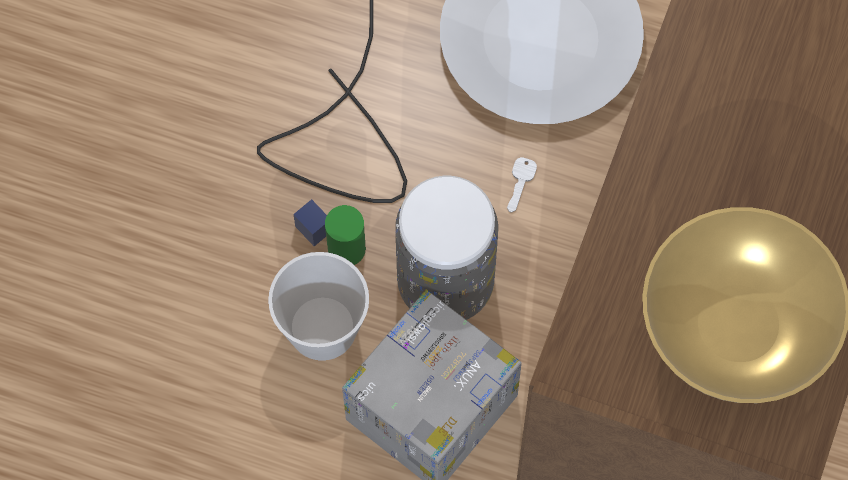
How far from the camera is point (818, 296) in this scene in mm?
1764

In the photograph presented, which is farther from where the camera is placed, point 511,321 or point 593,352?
point 511,321

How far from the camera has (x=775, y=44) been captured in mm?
1859

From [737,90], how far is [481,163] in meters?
0.344

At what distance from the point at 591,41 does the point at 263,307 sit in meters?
0.386

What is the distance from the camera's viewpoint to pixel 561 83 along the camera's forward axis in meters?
2.150

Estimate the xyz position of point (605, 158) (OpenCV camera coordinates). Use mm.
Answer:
(162, -73, 2129)

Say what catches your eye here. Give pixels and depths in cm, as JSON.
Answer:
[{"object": "cup", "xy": [319, 304], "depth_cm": 207.7}, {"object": "block", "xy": [311, 222], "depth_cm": 207.5}]

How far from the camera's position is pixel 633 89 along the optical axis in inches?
84.73

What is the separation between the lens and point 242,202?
2.115m

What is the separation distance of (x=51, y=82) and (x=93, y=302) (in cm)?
21.5

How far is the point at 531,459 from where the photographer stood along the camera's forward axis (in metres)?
1.933

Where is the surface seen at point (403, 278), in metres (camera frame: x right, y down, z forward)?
(-0.017, 0.033, 2.019)

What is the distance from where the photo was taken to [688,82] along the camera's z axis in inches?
72.77

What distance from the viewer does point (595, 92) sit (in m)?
2.136

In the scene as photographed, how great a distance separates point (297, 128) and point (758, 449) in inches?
23.08

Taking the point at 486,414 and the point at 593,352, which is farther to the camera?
the point at 486,414

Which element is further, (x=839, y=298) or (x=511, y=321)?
(x=511, y=321)
